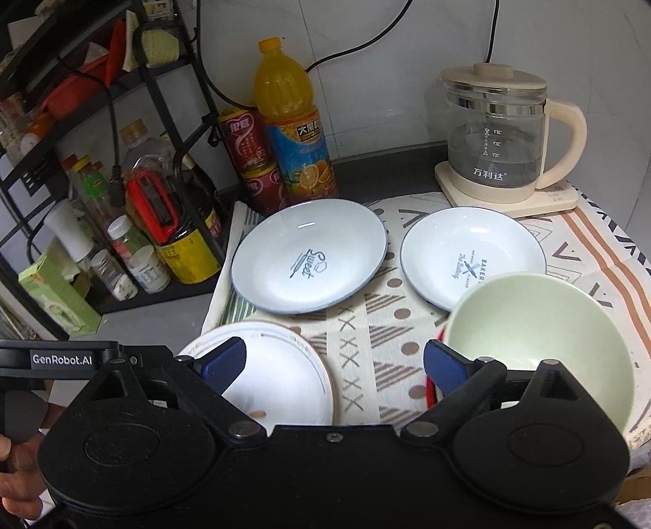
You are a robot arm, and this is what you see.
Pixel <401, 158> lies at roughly 489 mm from the camera.
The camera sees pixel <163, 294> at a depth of 407 mm.
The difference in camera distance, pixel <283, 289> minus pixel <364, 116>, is -78 mm.
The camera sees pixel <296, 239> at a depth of 424 mm.
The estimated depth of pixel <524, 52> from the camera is 353 mm.
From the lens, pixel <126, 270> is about 440 mm away.
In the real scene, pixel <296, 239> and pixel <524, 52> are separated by 524 mm, point to point.
